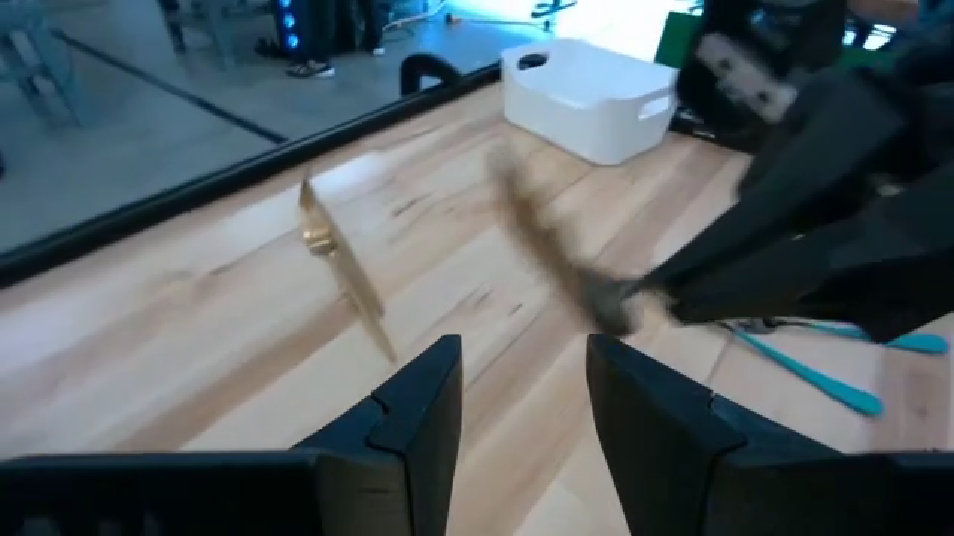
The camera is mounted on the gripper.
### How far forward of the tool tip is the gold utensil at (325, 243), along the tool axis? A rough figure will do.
31 cm

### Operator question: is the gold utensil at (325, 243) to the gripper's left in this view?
Yep

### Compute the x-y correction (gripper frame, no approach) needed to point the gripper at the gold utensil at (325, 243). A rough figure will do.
15 cm left, 7 cm down

